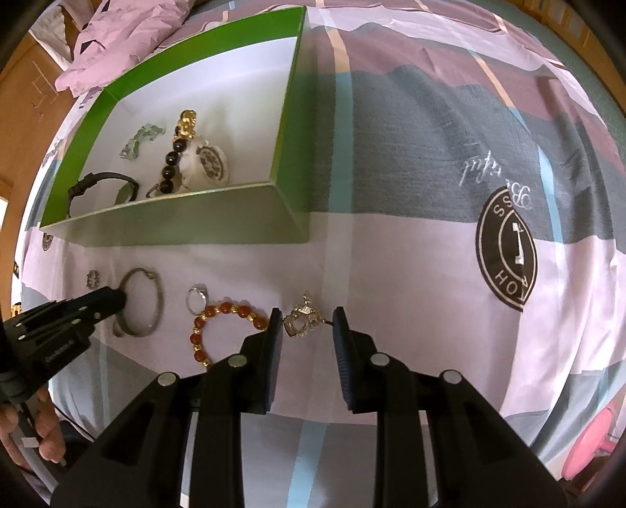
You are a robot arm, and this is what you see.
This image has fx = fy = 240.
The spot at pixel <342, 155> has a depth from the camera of 16.2 centimetres.
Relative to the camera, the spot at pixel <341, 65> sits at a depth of 18.9 centimetres.
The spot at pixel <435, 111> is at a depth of 15.2 centimetres.
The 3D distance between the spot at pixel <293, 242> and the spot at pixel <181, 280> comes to 8.9 centimetres.
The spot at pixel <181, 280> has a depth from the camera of 16.0 centimetres.
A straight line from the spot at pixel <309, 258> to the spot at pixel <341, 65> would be 20.3 centimetres long.
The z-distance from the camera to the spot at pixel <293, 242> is 15.0 centimetres.
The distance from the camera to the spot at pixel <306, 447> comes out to 11.8 centimetres.
